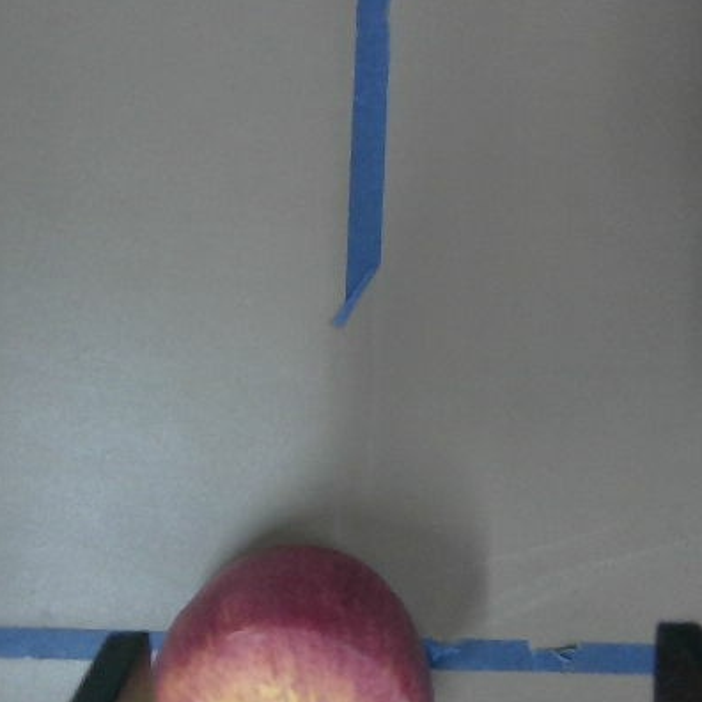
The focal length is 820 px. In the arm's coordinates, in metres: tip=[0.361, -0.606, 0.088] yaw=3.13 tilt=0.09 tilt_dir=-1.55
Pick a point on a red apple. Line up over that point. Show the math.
Red apple: pixel (295, 670)
Where the gripper would land: (378, 535)
Offset right in the picture: about -0.022 m
Offset up in the picture: about -0.018 m
Picture right, in the arm's axes = (cos(yaw), sin(yaw)) = (cos(3.13), sin(3.13)) = (-1.000, 0.012)
Picture up, in the arm's axes = (-sin(yaw), cos(yaw)) = (-0.012, -1.000)
Move = offset right * picture right + offset up * picture up = -0.022 * (-1.000, 0.012) + (-0.018) * (-0.012, -1.000) = (0.022, 0.018) m
New position = tip + move = (0.361, -0.606) + (0.022, 0.018) = (0.383, -0.588) m
Distance to move = sqrt(0.022^2 + 0.018^2) = 0.028 m
Lined up before moving (within 0.02 m)? 0.028 >= 0.02, so no
